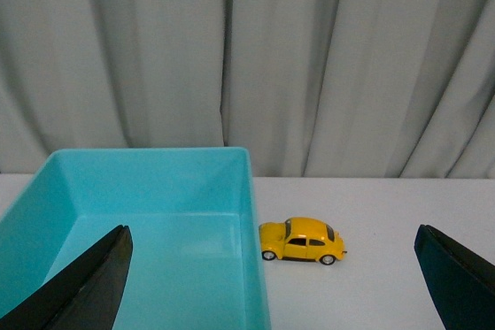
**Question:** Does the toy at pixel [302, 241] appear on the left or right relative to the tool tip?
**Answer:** Right, I think.

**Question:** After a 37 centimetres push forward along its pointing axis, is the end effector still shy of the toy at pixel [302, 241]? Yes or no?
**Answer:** no

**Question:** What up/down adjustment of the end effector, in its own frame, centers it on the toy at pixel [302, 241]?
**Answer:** Go 21.9 centimetres down.

